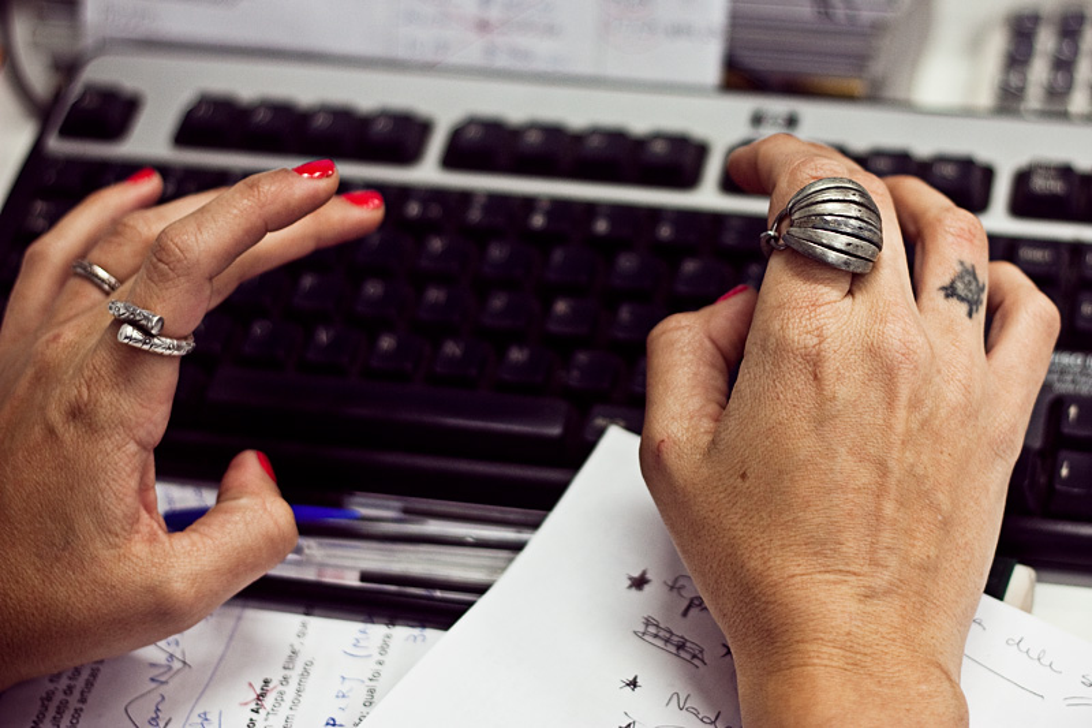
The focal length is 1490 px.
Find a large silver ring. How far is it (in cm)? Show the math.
Location: (830, 226)
Edge pixels: (774, 221), (881, 228)
Apparent size = √((881 − 774)² + (228 − 221)²) = 107 px
Actual size ≈ 2.4 cm
Distance = focal length × actual size / apparent size = 1490 × 2.4 / 107 = 33.4 cm
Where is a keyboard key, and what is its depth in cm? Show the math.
Location: (100, 114)
Edge pixels: (58, 130), (138, 101)
Apparent size = √((138 − 58)² + (130 − 101)²) = 85 px
Actual size ≈ 2.5 cm
Distance = focal length × actual size / apparent size = 1490 × 2.5 / 85 = 43.8 cm
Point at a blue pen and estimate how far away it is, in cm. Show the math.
Location: (296, 510)
Edge pixels: (163, 518), (400, 515)
Apparent size = √((400 − 163)² + (518 − 515)²) = 237 px
Actual size ≈ 6.0 cm
Distance = focal length × actual size / apparent size = 1490 × 6.0 / 237 = 37.7 cm
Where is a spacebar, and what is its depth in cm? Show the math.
Location: (389, 414)
Edge pixels: (206, 398), (569, 430)
Apparent size = √((569 − 206)² + (430 − 398)²) = 364 px
Actual size ≈ 9.4 cm
Distance = focal length × actual size / apparent size = 1490 × 9.4 / 364 = 38.5 cm
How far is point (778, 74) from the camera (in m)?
0.464
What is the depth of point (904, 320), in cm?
33.5
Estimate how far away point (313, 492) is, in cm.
38.7
